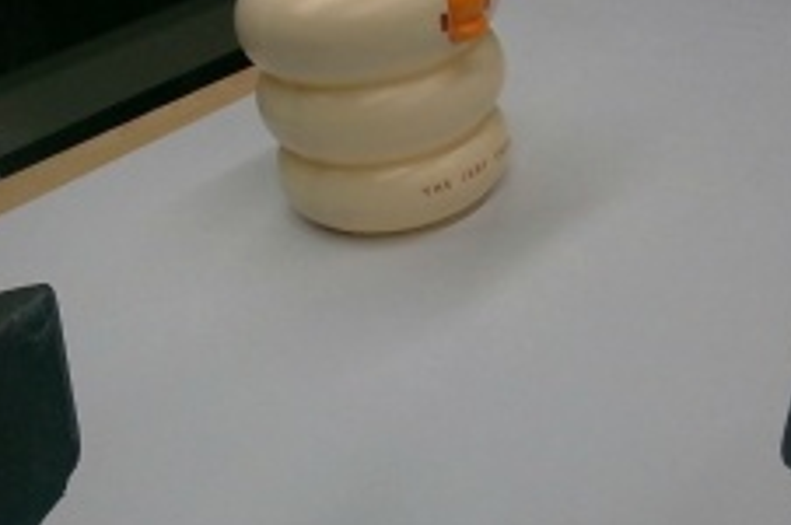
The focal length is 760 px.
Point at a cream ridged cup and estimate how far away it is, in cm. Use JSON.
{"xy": [365, 8], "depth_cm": 25.9}
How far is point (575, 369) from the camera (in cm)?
24.2
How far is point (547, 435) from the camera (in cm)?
22.3
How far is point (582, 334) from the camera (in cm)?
25.4
